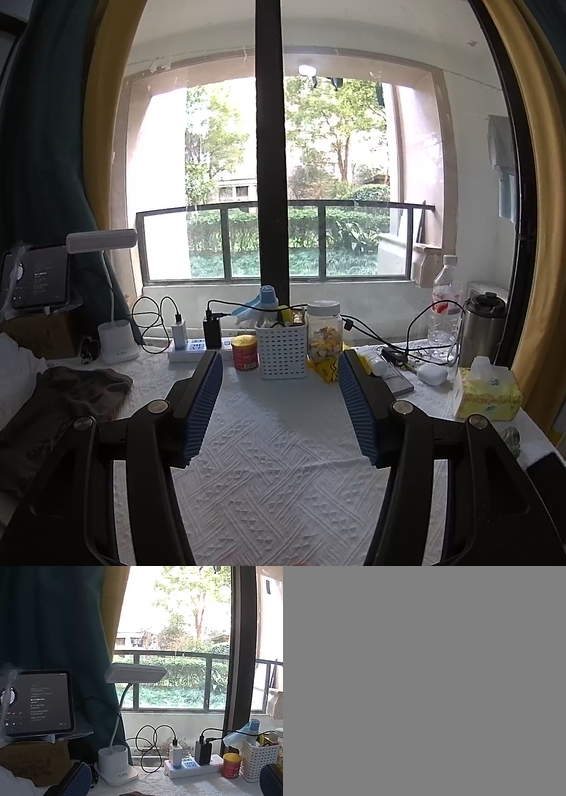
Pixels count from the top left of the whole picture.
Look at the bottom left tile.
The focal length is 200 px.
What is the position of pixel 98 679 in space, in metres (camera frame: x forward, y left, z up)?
(0.500, 0.108, 0.006)

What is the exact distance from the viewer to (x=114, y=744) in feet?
1.81

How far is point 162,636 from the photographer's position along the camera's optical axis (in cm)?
78.2

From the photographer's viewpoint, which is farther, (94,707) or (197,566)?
(197,566)

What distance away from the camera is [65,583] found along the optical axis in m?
0.44

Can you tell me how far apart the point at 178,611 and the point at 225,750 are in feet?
1.83

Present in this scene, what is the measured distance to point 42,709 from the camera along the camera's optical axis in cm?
44.8

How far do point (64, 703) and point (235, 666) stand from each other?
0.53 metres

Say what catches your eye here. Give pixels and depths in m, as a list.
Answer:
- white desk lamp (119, 756): 0.521 m
- tablet (29, 702): 0.442 m
- power strip (194, 766): 0.530 m

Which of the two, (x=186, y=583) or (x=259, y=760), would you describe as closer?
(x=259, y=760)

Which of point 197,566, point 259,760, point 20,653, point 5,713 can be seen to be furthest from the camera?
point 197,566

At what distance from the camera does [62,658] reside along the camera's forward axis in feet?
1.67

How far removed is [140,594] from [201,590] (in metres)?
0.24

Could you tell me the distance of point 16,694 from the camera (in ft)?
1.43

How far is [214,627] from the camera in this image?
756 mm

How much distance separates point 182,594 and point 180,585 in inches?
1.44

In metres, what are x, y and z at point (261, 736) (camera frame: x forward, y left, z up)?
(0.502, -0.356, -0.160)

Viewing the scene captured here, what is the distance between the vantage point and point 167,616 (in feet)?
2.49
